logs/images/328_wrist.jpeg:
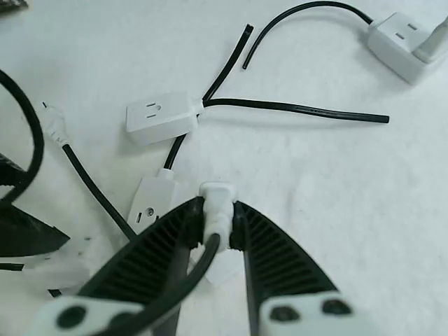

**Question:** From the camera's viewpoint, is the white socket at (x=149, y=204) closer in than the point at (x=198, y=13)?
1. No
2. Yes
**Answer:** 2

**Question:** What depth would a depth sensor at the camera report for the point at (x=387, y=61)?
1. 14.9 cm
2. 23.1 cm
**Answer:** 2

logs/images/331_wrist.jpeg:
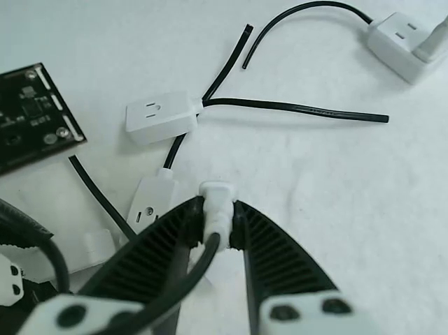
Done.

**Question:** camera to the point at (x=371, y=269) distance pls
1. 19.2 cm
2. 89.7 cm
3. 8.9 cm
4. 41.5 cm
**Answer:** 1

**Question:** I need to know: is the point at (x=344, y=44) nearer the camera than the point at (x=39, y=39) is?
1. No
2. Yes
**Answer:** 2

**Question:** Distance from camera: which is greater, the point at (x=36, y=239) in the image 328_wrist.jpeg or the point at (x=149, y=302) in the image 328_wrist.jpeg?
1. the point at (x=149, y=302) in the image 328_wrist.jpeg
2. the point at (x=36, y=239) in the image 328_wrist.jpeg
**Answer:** 2

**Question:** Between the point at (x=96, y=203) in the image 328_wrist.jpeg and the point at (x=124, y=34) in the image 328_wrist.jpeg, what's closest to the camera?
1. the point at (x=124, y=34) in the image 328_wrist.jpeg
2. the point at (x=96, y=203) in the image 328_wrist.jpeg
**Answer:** 2

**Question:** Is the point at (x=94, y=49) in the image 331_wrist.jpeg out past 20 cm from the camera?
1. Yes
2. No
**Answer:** 1

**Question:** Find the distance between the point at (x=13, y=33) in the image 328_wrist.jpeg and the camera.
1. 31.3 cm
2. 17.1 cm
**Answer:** 1

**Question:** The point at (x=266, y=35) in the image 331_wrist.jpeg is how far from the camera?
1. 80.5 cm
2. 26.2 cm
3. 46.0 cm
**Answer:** 2

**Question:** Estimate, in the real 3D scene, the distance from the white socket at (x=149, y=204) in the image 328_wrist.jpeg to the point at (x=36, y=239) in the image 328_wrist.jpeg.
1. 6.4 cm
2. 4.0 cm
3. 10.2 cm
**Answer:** 1

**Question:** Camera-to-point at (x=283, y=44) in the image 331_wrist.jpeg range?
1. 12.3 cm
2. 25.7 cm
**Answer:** 2

